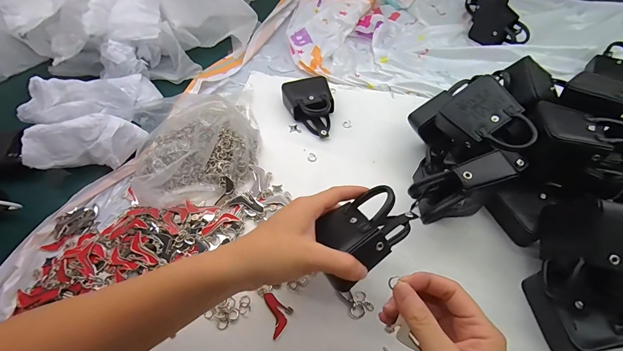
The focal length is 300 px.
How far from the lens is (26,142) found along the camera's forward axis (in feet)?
1.293

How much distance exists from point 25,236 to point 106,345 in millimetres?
253

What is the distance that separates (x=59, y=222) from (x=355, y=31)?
600 mm

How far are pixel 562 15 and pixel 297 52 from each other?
0.596 metres

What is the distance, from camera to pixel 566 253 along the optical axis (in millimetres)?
299

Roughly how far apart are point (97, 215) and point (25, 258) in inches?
3.18

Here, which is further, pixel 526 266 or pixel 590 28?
pixel 590 28

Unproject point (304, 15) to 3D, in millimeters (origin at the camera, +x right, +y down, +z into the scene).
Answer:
(-15, -334, 636)

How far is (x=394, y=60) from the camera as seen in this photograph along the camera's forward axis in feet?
1.899

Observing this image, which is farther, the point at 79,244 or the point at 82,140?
the point at 82,140

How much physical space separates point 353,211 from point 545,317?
0.732 feet

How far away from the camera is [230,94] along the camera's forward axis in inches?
20.50

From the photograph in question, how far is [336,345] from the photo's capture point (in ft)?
1.021

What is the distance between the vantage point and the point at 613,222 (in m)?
0.270

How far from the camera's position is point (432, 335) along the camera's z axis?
0.677 ft

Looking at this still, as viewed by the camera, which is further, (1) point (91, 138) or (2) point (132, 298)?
(1) point (91, 138)

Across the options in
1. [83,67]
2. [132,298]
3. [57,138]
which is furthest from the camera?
[83,67]

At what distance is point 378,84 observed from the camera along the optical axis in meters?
0.543

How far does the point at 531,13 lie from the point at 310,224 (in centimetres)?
77.6

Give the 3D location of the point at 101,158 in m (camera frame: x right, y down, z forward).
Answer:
(-0.280, -0.023, 0.407)

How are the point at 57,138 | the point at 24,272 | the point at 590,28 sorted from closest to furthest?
the point at 24,272 → the point at 57,138 → the point at 590,28

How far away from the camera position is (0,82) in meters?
0.559

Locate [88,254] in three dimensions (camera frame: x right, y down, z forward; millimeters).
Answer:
(-262, 92, 359)
